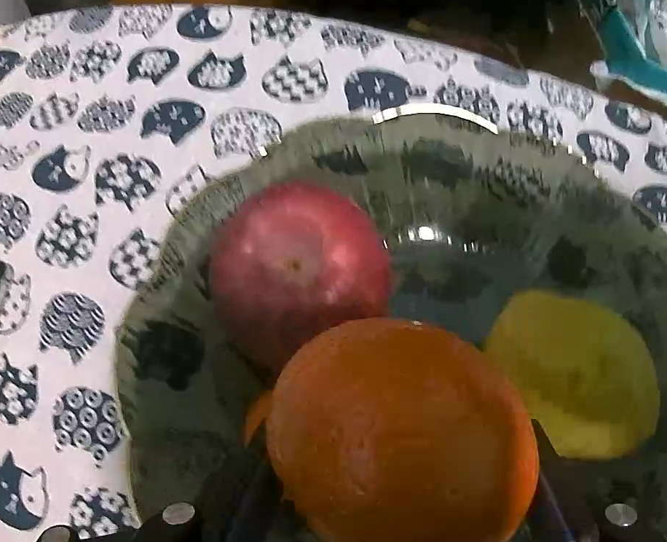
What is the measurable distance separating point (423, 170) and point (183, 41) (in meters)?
0.191

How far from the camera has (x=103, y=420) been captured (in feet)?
0.588

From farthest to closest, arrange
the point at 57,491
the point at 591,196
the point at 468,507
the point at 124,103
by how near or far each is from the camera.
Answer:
the point at 124,103 → the point at 591,196 → the point at 57,491 → the point at 468,507

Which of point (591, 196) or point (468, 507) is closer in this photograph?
point (468, 507)

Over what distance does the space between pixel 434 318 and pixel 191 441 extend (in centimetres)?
12.4

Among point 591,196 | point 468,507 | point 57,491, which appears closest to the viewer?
point 468,507

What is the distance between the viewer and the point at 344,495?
0.074 meters

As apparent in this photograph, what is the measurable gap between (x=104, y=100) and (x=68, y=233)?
0.098 meters

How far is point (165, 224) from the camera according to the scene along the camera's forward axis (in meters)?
0.229

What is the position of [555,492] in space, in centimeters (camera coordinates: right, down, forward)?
(4.3, 4.4, 7.3)

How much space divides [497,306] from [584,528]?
0.513ft

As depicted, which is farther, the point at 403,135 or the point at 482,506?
the point at 403,135

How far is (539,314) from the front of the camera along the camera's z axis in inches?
5.94

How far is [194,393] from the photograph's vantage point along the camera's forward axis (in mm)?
185

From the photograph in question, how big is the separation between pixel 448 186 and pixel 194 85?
0.172 m

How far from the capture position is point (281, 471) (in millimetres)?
87

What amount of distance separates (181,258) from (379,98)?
0.519ft

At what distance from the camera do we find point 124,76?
264 mm

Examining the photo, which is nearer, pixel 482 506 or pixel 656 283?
pixel 482 506

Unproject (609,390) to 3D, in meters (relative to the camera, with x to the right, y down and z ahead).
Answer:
(0.098, 0.042, 0.133)

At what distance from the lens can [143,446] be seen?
0.138 meters

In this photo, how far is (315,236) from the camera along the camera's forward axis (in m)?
0.153

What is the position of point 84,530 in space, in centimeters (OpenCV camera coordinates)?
(-11.5, 10.9, 15.1)
